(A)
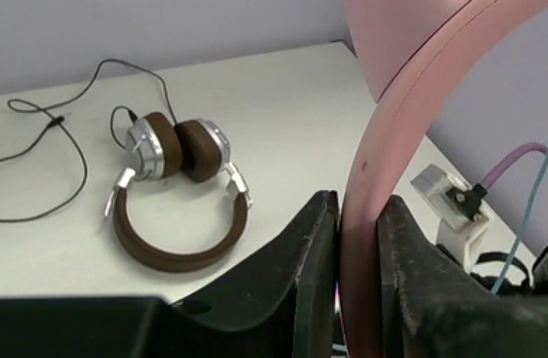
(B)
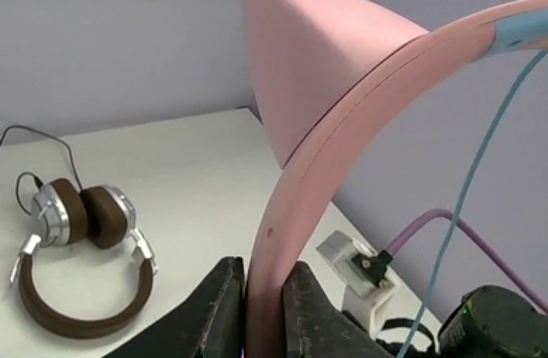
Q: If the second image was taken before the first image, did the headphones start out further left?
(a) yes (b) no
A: (a)
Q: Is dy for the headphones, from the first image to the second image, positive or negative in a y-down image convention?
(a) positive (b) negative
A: (a)
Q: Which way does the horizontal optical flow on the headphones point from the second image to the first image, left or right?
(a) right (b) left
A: (a)
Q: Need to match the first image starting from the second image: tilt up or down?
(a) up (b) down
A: (b)
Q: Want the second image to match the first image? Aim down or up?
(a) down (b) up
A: (a)
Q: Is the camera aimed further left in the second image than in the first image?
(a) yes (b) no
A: (b)
